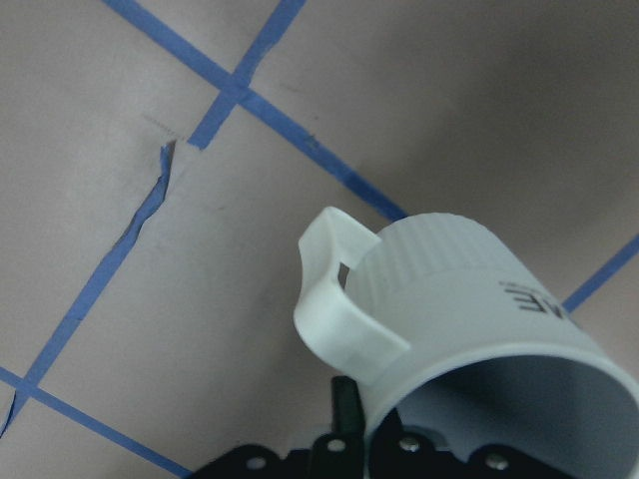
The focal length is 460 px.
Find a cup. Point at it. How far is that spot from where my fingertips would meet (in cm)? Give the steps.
Where the fingertips would meet: at (357, 407), depth ≈ 16.0 cm
Cup: at (446, 333), depth ≈ 12.0 cm
Forward = object depth - fingertip depth = 12.0 - 16.0 = -4.0 cm
Right of the fingertips ≈ 2.0 cm
Down from the fingertips ≈ -3.4 cm
Distance = √(forward² + right² + down²) = √((-4.0)² + 2.0² + (-3.4)²) = 5.6 cm
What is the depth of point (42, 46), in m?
0.258
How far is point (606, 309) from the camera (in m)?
0.329
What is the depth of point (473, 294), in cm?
13.1
